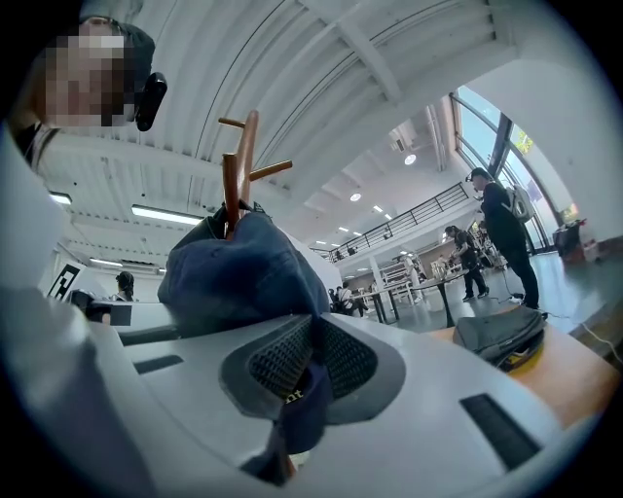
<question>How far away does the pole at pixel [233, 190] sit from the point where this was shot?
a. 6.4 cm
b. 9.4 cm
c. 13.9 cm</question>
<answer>c</answer>
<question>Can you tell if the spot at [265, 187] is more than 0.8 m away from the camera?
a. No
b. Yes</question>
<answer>b</answer>
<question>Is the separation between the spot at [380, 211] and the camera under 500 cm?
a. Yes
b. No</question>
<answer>b</answer>
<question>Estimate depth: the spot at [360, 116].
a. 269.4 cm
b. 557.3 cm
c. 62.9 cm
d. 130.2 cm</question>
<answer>d</answer>
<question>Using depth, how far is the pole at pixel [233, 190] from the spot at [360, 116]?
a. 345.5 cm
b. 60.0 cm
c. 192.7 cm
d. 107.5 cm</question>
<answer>c</answer>
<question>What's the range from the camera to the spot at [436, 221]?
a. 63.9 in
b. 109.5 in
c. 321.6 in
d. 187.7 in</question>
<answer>d</answer>
